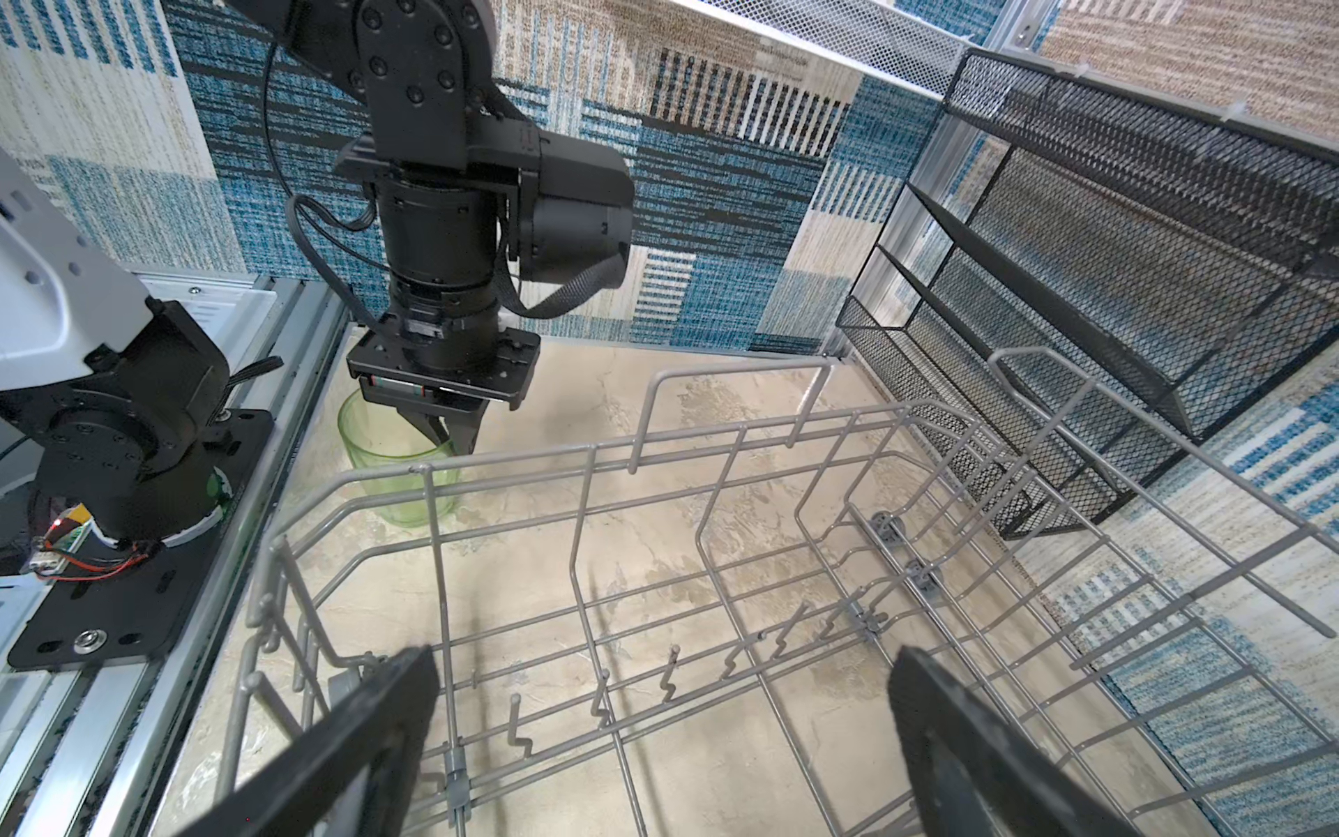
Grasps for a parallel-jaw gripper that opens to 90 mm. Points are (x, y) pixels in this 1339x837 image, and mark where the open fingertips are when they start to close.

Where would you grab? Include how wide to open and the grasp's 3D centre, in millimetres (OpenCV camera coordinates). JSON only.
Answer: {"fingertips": [[298, 497], [442, 539]], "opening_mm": 76, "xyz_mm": [-151, 51, 243]}

